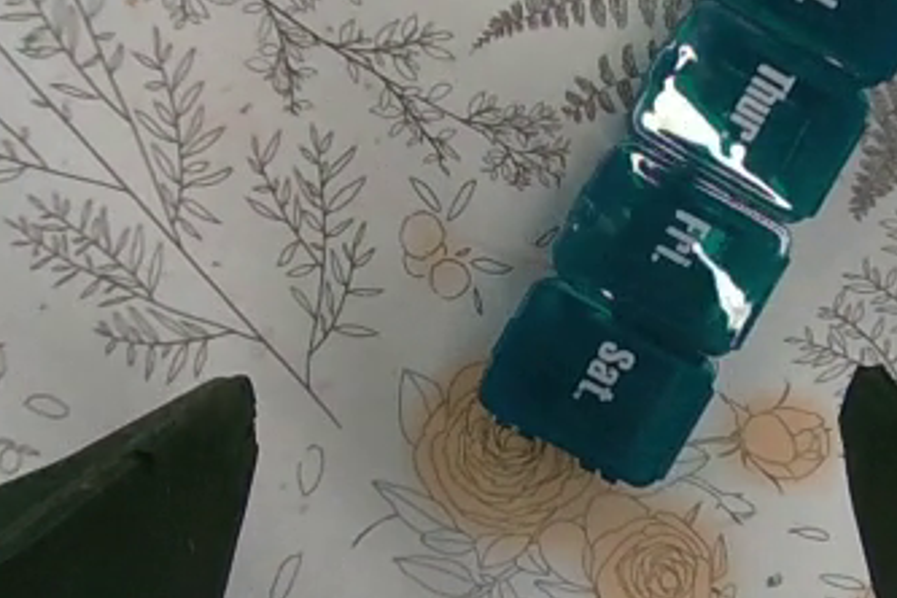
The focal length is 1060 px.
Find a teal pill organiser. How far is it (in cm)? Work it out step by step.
Position in the image: (655, 241)
Edges: (579, 195), (762, 303)
Size in the image = sqrt((762 - 579)^2 + (303 - 195)^2) = 212 px
Physical size ≈ 3.9 cm
Depth = focal length * physical size / size in the image = 1060 * 3.9 / 212 = 19.5 cm
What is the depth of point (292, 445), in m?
0.219
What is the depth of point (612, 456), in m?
0.199
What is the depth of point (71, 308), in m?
0.213
